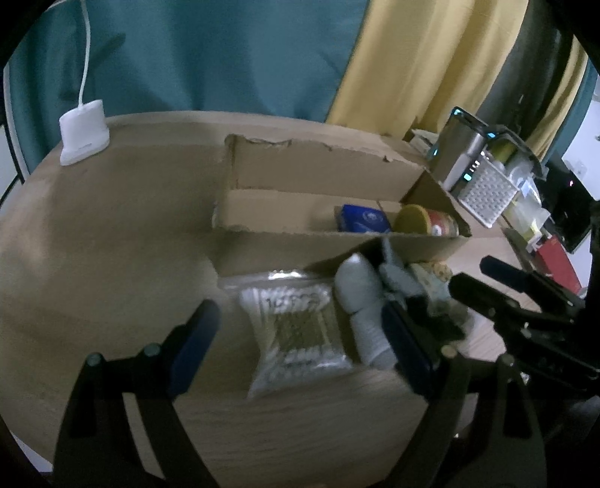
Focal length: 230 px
[INFO] pixel column 125, row 184-pixel column 466, row 345 closer to camera: pixel column 466, row 345
[INFO] pixel column 340, row 281-pixel column 321, row 180 closer to camera: pixel column 340, row 281
[INFO] pixel column 422, row 341-pixel column 266, row 224 closer to camera: pixel column 422, row 341
[INFO] pixel column 415, row 336 depth (from camera) (millimeters): 78
[INFO] range pixel column 340, row 281 to pixel column 466, row 345 (millimeters): 177
